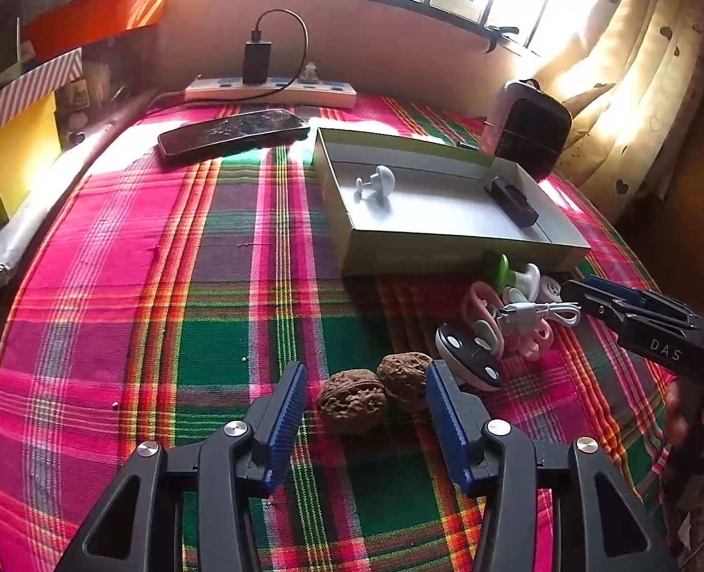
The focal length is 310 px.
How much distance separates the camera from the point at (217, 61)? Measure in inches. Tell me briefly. The camera sees the point at (217, 61) at a depth of 16.8in.
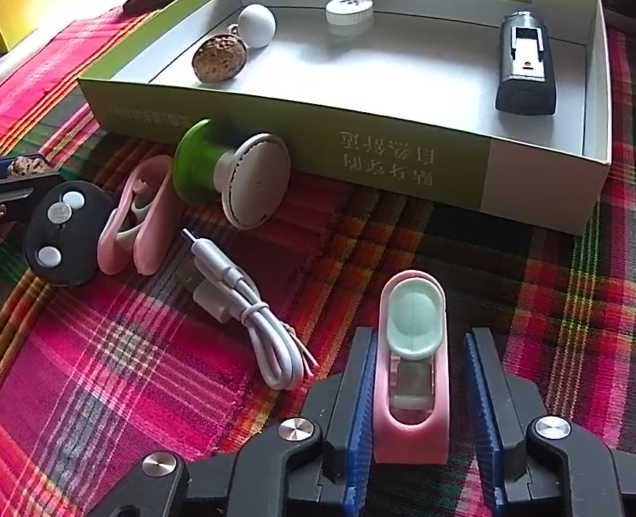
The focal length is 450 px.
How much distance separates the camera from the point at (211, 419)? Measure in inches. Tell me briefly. The camera sees the point at (211, 419) at a depth of 5.0in.
